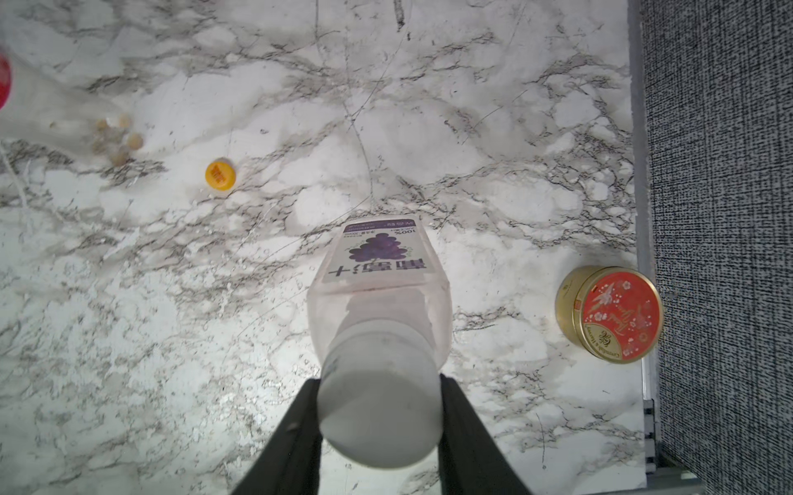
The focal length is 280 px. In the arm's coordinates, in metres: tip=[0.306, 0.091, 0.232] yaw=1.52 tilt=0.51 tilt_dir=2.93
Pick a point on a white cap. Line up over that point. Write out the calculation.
White cap: pixel (381, 411)
Going straight down, the gripper lands at: (388, 398)
Error right in the image ≈ -0.003 m
Error up in the image ≈ 0.006 m (measured parallel to the ground, though from here the point appears below the landing spot)
Image right, in the arm's axes = (cos(yaw), sin(yaw)) = (cos(1.52), sin(1.52)) = (0.051, 0.999)
Image up, in the arm's axes = (-sin(yaw), cos(yaw)) = (-0.999, 0.051)
Move = error right * image right + error up * image up = -0.003 * (0.051, 0.999) + 0.006 * (-0.999, 0.051) = (-0.006, -0.003) m
Target = tip + move = (0.306, 0.091) + (-0.006, -0.003) = (0.300, 0.088) m
Length of the move = sqrt((-0.006)^2 + (-0.003)^2) = 0.007 m
Lined up to begin with (within 0.02 m)? 0.007 < 0.02, so yes
